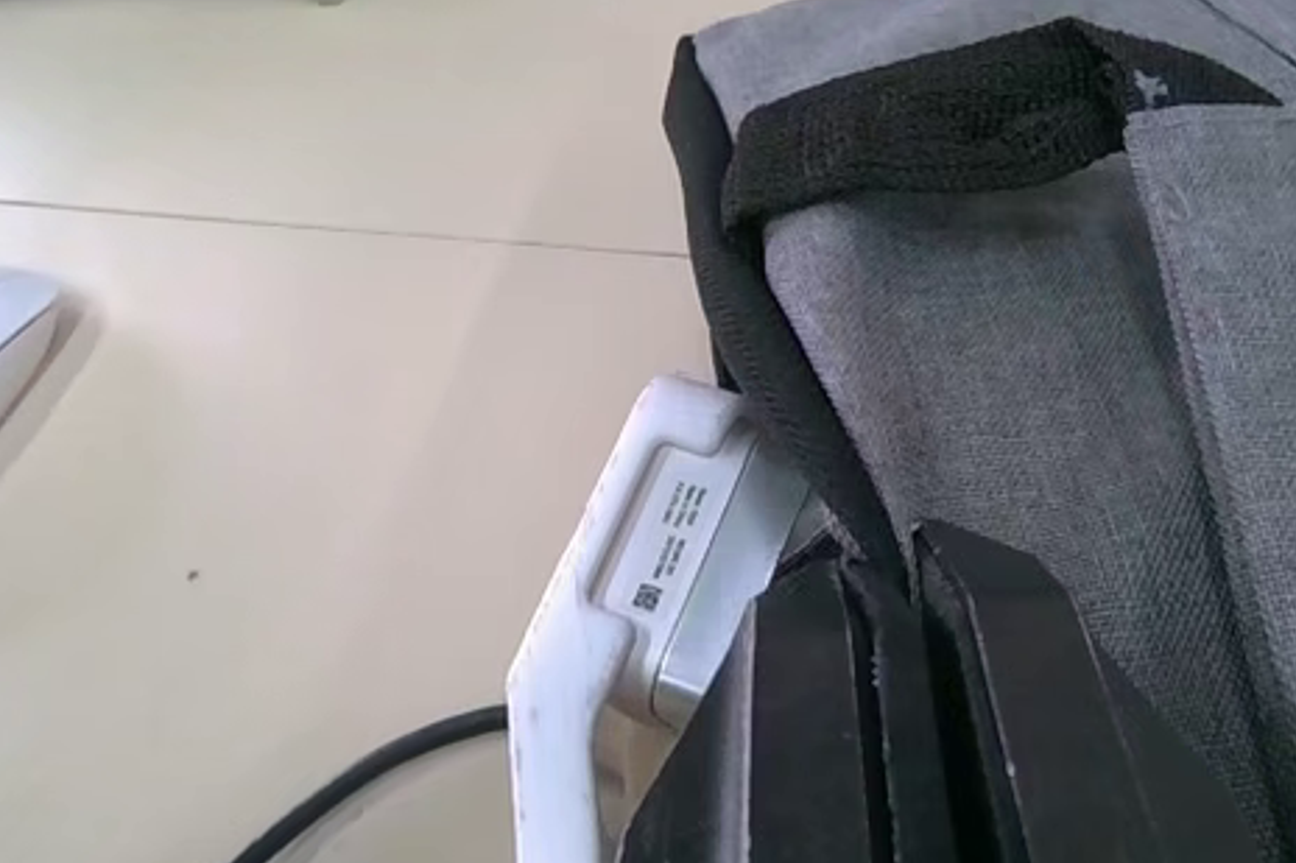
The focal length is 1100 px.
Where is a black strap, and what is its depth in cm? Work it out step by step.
Pixel: (1018, 110)
Opposite edges: (723, 185), (1207, 61)
Span in pixels = √((1207 − 723)² + (185 − 61)²) = 500 px
Real span ≈ 5.7 cm
Depth = focal length × real span / span in pixels = 1100 × 5.7 / 500 = 12.5 cm
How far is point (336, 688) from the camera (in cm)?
23.6
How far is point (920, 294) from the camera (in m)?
0.122
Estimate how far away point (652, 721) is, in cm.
12.4
